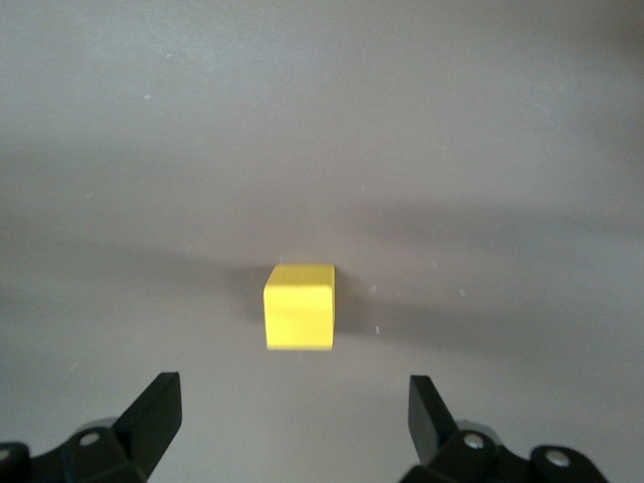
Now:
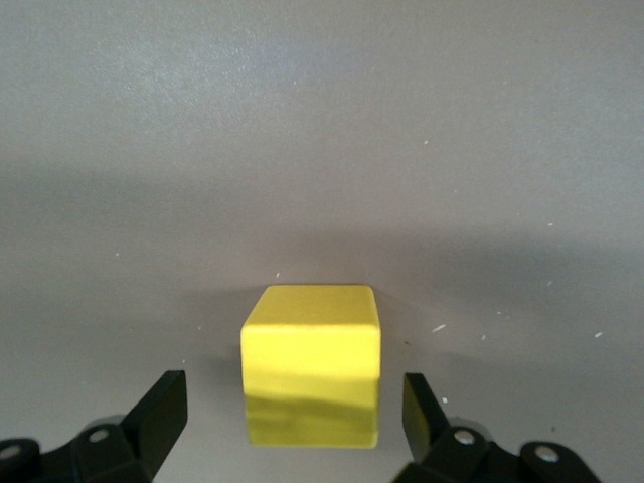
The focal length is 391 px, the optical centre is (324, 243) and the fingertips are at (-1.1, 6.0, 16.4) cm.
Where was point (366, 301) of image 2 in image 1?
[329, 273]
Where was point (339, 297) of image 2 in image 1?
[316, 270]
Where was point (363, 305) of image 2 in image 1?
[327, 275]
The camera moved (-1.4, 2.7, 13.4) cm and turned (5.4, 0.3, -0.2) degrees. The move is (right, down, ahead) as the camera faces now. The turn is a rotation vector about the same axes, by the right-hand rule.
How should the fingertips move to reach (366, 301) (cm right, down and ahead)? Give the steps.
In image 1: (329, 273)
Lens distortion: small
With the camera's turn undone = (329, 273) rotated by (-5.4, -0.3, 0.2) degrees = (327, 310)
Shift in x = 327 - 366 = -39 px
Pixels from centre = 327 - 324 = 3 px
Depth = (focal length * move right - pixels from centre * move ahead) / shift = (391 * (-1.4) - 3 * 13.4) / (-39) = (-547.4 - 40.2) / (-39) = -587.6 / (-39) = 15.1 cm
Right of the camera = (x - centre x) * depth / focal length = (366 - 324) * 15.1 / 391 = 1.6 cm
Down from the camera = (y - centre y) * depth / focal length = (301 - 243) * 15.1 / 391 = 2.2 cm
From the fingertips = (right, down, depth) - fingertips = (1.6, 2.2, 15.1) - (-1.1, 6.0, 16.4) = (2.7, -3.8, -1.3) cm
Between the fingers? no
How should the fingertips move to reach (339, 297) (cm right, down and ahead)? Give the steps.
In image 1: (316, 270)
Lens distortion: small
With the camera's turn undone = (316, 270) rotated by (-5.4, -0.3, 0.2) degrees = (314, 307)
Shift in x = 314 - 339 = -25 px
Pixels from centre = 314 - 324 = -10 px
Depth = (focal length * move right - pixels from centre * move ahead) / shift = (391 * (-1.4) - (-10) * 13.4) / (-25) = (-547.4 - (-134)) / (-25) = -413.4 / (-25) = 16.5 cm
Right of the camera = (x - centre x) * depth / focal length = (339 - 324) * 16.5 / 391 = 0.6 cm
Down from the camera = (y - centre y) * depth / focal length = (297 - 243) * 16.5 / 391 = 2.3 cm
From the fingertips = (right, down, depth) - fingertips = (0.6, 2.3, 16.5) - (-1.1, 6.0, 16.4) = (1.7, -3.7, 0.1) cm
Between the fingers? no
